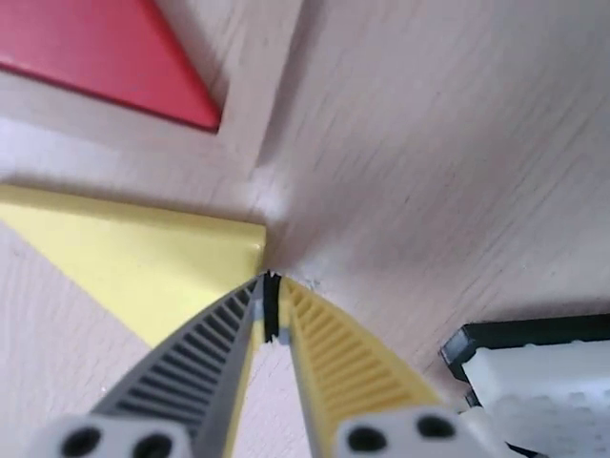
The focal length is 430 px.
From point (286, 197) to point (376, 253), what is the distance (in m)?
0.033

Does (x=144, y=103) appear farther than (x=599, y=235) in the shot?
No

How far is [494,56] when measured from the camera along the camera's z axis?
103 millimetres

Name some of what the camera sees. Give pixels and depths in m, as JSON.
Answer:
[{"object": "flat yellow triangle", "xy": [144, 259], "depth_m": 0.121}]

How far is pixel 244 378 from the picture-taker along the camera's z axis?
103mm

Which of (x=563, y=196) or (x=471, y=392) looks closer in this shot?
(x=563, y=196)

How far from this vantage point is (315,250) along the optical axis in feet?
0.414

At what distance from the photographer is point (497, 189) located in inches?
4.73

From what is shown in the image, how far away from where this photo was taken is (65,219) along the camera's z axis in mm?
113

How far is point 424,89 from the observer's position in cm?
10.5

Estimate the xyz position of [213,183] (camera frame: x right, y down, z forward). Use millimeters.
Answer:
(-21, -10, 114)

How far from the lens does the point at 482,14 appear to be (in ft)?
0.323

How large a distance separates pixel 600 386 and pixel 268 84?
13.2 cm

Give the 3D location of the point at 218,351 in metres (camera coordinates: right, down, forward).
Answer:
(-0.016, 0.027, 0.093)

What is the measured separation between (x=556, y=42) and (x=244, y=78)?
0.243 ft

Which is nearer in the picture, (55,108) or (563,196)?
(55,108)

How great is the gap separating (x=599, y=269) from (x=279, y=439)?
128 millimetres

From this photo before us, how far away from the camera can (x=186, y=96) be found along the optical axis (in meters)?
0.097
